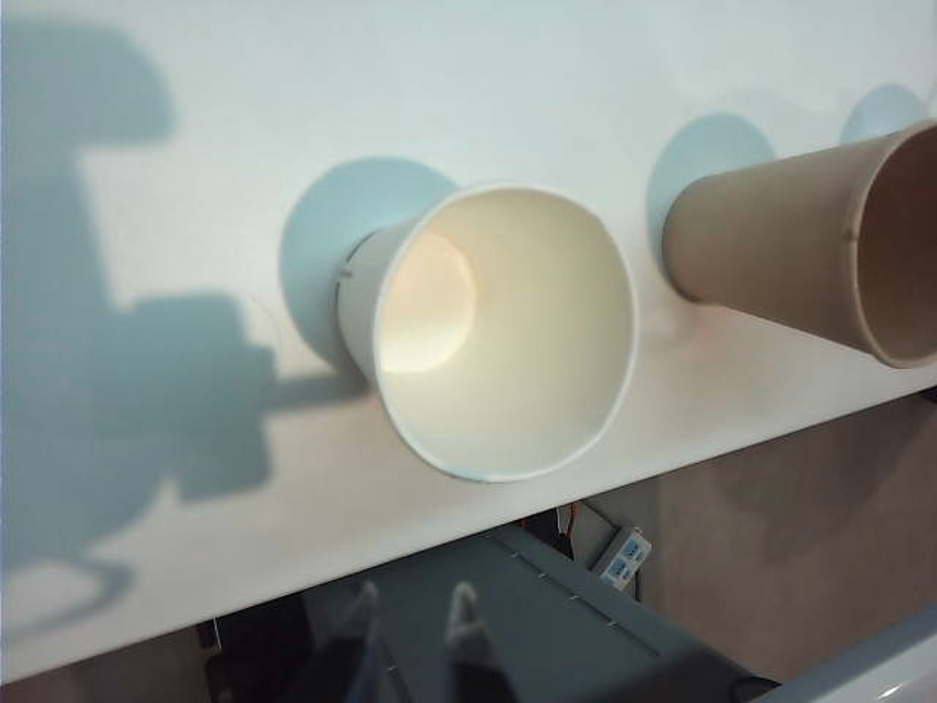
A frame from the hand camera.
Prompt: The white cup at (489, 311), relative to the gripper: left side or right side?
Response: right

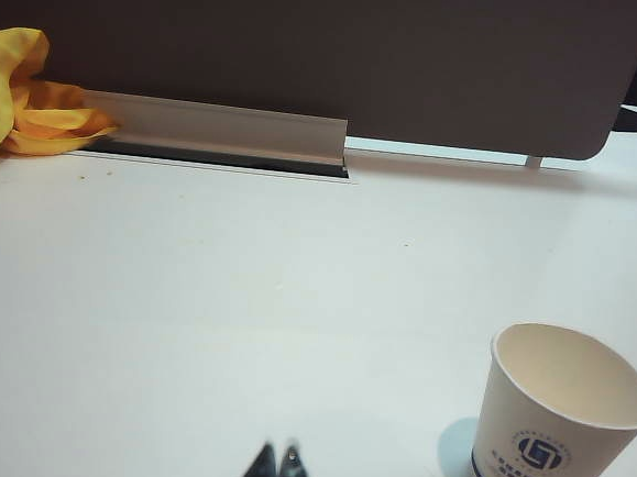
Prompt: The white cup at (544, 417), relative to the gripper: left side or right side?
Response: right

